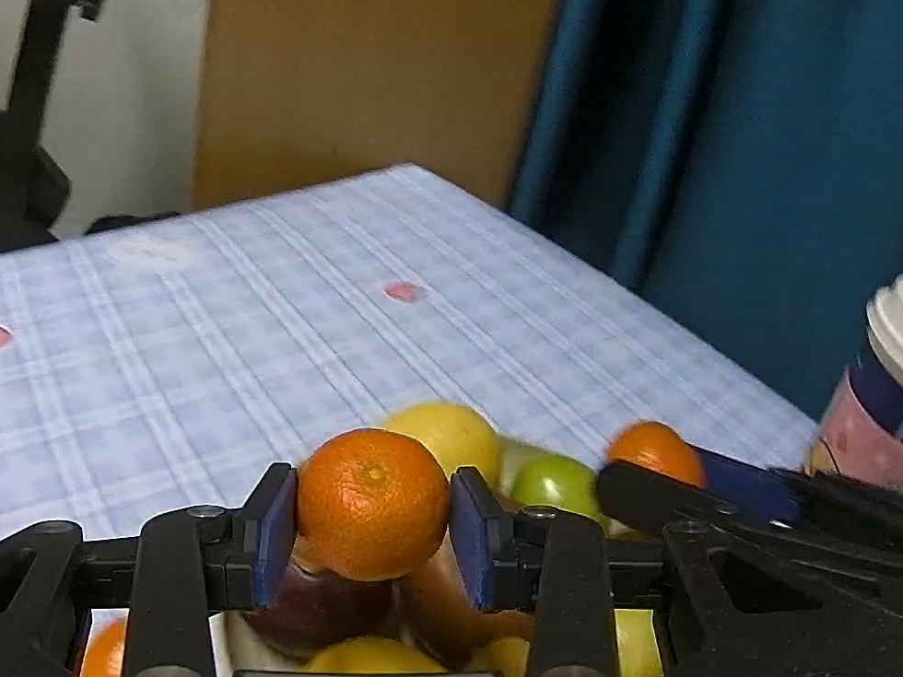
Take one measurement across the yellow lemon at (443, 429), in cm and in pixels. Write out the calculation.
Real span ≈ 4.4 cm
Opposite edges: (411, 405), (499, 472)
Span in the image = √((499 − 411)² + (472 − 405)²) = 111 px
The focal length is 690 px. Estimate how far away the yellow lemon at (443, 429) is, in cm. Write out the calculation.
Distance = focal length × real span / span in the image = 690 × 4.4 / 111 = 27.4 cm
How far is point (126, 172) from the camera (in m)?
1.216
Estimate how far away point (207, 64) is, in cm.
57.1
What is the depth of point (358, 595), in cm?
20.7
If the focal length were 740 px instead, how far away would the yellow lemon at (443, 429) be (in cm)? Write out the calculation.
Distance = focal length × real span / span in the image = 740 × 4.4 / 111 = 29.3 cm
